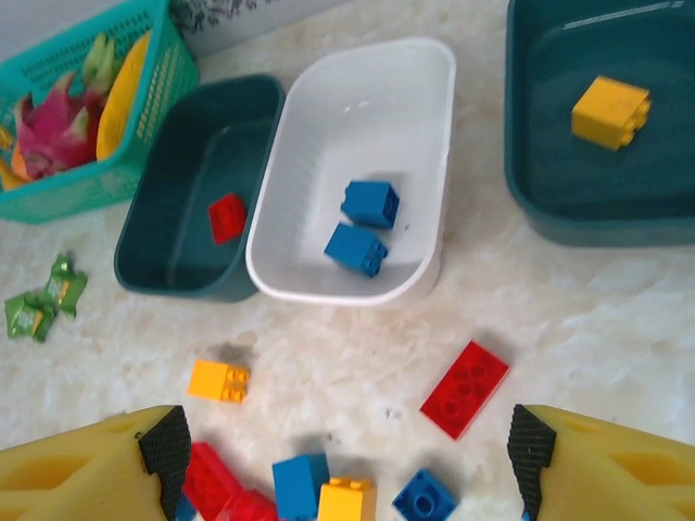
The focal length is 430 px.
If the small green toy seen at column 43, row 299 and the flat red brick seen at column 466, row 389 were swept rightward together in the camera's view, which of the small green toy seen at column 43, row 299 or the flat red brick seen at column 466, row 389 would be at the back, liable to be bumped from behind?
the small green toy
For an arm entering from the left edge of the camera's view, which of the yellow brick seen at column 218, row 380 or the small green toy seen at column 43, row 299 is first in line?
the small green toy
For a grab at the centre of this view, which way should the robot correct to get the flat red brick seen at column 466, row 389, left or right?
right
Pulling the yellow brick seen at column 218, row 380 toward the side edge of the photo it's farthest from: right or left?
right
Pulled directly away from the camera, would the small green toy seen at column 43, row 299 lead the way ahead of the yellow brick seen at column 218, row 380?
yes
